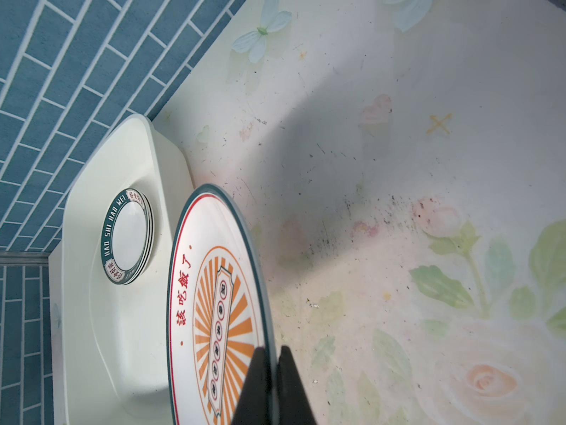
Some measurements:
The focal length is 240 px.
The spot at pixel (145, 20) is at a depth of 414 mm.
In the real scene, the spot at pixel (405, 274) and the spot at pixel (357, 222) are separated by 70 mm, point to point.
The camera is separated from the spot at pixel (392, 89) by 289 mm.
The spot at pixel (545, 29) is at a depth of 234 mm.
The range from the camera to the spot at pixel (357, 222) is 282 mm.
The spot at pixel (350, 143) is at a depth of 302 mm.
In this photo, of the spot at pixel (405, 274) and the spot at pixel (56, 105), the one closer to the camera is the spot at pixel (405, 274).
